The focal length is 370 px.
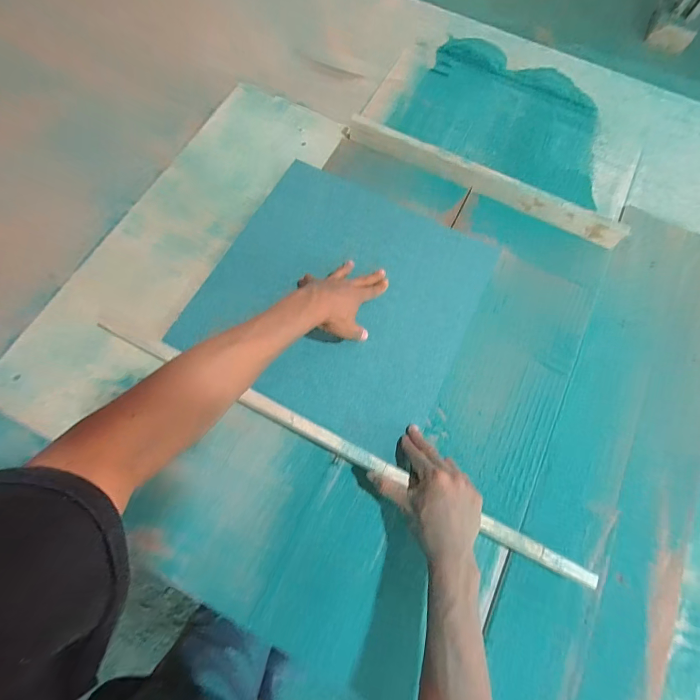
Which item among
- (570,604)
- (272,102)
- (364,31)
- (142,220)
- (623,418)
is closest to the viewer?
(570,604)

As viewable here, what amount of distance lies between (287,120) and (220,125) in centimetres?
12.2

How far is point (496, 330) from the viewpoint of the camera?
59.1 cm

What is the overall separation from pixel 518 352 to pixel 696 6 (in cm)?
248.6

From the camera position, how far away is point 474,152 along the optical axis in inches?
28.08

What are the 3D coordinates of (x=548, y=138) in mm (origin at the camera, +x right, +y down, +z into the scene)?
(390, -416, 734)

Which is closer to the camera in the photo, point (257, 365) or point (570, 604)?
point (257, 365)

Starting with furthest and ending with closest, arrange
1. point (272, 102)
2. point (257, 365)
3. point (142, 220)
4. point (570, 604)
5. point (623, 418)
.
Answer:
point (272, 102)
point (142, 220)
point (623, 418)
point (570, 604)
point (257, 365)

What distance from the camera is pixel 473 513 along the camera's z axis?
439 millimetres

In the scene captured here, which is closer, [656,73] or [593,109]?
[593,109]

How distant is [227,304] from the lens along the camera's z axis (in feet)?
1.855

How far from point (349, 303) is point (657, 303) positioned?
0.528 m

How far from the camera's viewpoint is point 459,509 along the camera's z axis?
16.81 inches

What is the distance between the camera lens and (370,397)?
21.38 inches

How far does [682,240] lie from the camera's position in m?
0.663

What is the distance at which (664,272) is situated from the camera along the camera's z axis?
2.111 feet

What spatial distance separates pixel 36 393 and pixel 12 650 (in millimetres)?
473

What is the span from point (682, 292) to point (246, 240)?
0.735m

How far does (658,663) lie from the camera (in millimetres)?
461

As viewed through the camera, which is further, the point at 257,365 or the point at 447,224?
the point at 447,224

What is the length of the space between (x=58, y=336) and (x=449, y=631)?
63.4cm

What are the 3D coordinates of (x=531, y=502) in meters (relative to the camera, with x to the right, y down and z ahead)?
(0.251, 0.211, 0.516)

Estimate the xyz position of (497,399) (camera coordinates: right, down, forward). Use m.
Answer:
(0.220, 0.073, 0.557)
